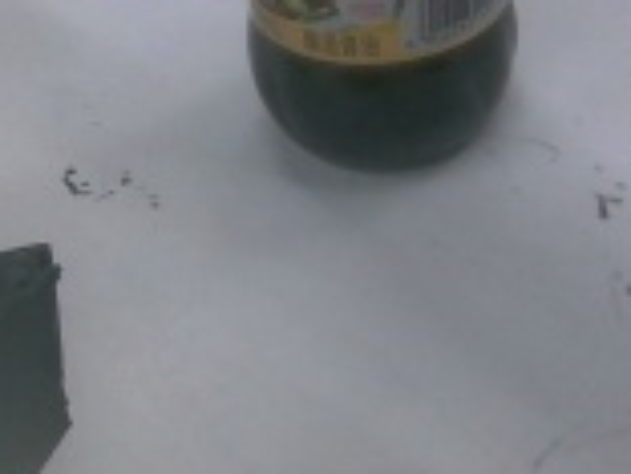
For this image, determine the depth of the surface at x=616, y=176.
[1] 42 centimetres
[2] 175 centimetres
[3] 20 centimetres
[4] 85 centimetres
[3]
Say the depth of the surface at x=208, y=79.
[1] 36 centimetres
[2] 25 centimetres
[2]
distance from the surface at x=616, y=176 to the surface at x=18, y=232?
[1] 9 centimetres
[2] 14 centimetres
[2]
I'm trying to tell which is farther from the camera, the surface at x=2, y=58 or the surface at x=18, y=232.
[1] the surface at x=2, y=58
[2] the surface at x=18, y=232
[1]
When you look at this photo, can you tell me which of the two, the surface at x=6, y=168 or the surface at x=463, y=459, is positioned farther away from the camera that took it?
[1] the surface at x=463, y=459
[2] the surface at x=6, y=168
[2]
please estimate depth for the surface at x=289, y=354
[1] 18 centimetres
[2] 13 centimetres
[1]
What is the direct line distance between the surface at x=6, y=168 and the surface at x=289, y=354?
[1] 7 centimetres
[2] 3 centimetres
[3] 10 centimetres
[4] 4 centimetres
[3]
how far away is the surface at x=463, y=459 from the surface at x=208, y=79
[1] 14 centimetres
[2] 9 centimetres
[1]
